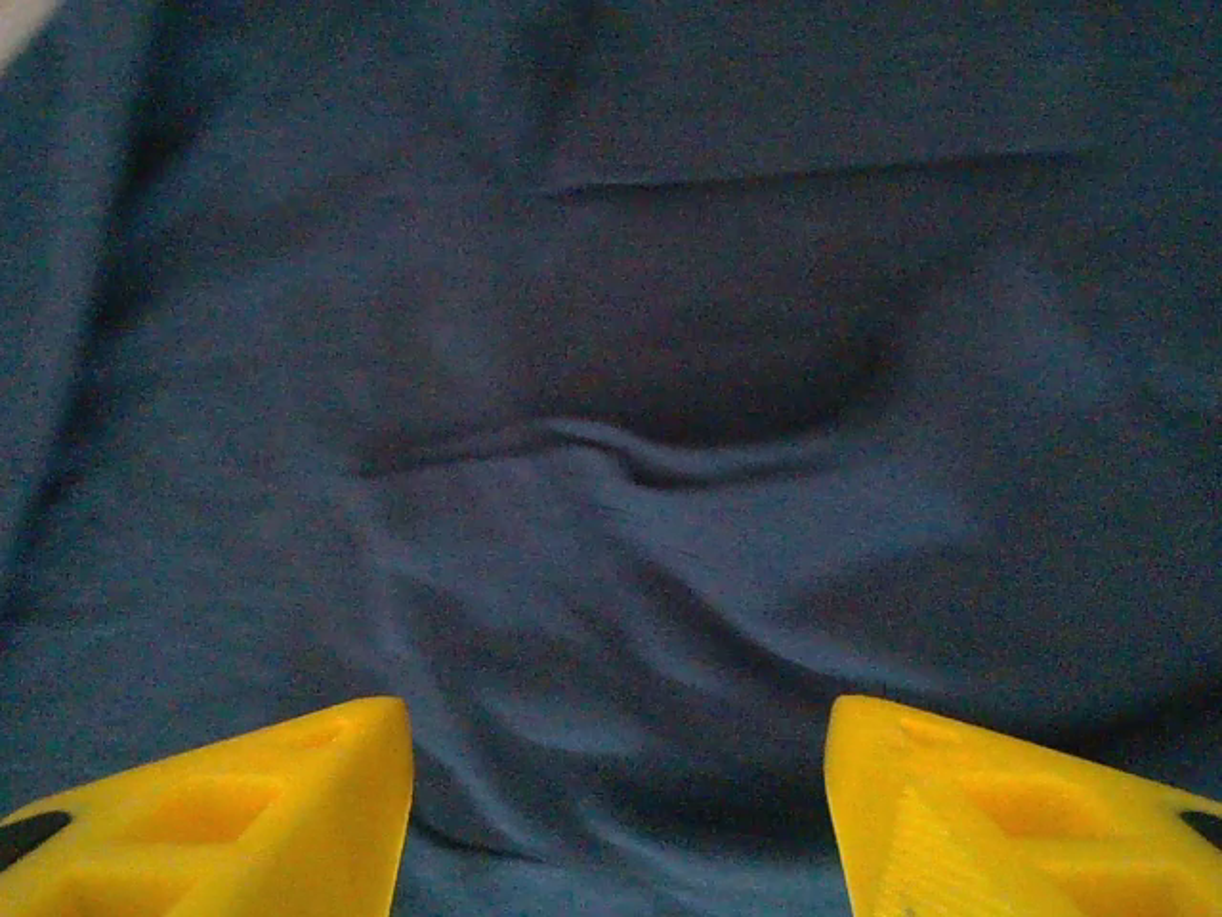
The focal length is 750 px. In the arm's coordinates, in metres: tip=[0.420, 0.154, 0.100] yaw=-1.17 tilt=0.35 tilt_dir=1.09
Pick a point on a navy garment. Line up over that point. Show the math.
Navy garment: at (617, 386)
Spot straight below the gripper: (703, 541)
Gap right in the picture ≈ -0.020 m
Gap up in the picture ≈ 0.036 m
Picture right, in the arm's axes = (cos(yaw), sin(yaw)) = (cos(-1.17), sin(-1.17)) = (0.390, -0.921)
Picture up, in the arm's axes = (-sin(yaw), cos(yaw)) = (0.921, 0.390)
Move = gap right * picture right + gap up * picture up = -0.020 * (0.390, -0.921) + 0.036 * (0.921, 0.390) = (0.025, 0.032) m
New position = tip + move = (0.420, 0.154) + (0.025, 0.032) = (0.445, 0.186) m
Length of the move = sqrt(0.025^2 + 0.032^2) = 0.041 m
Lined up already (within 0.02 m)? 0.041 >= 0.02, so no
